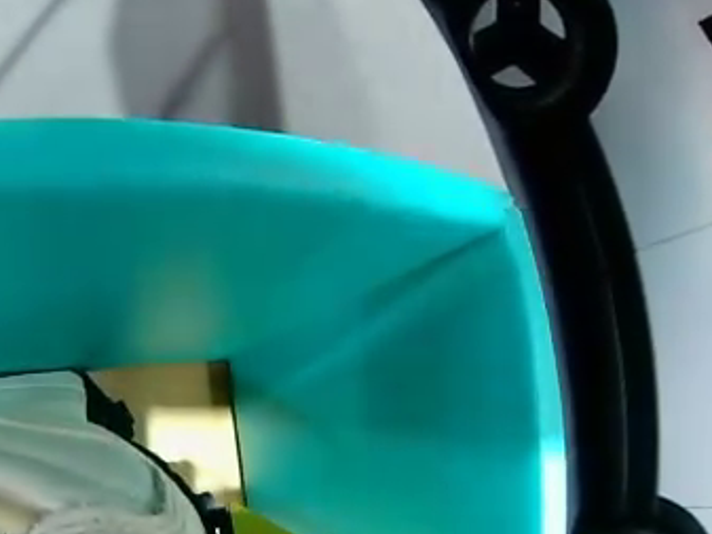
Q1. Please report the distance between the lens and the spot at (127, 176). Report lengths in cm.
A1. 4.1 cm

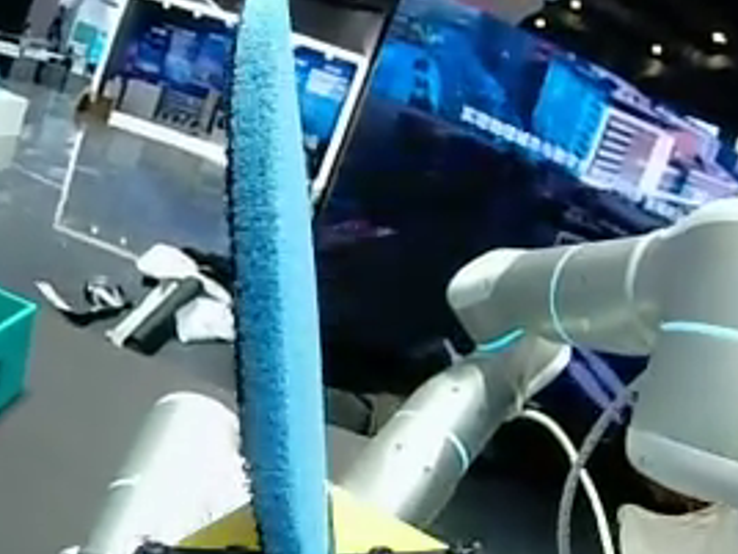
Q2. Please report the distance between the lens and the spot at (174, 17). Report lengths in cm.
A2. 650.5 cm

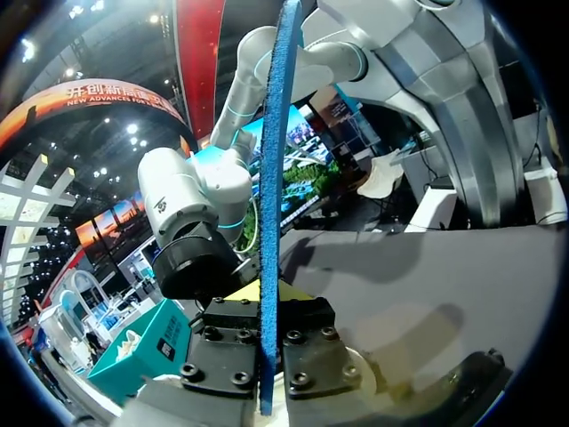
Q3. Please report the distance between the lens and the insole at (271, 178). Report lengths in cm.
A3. 6.2 cm

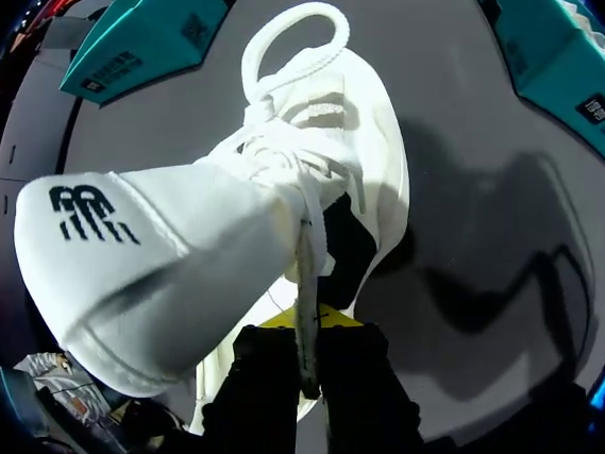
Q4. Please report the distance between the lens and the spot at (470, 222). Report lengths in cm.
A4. 15.7 cm

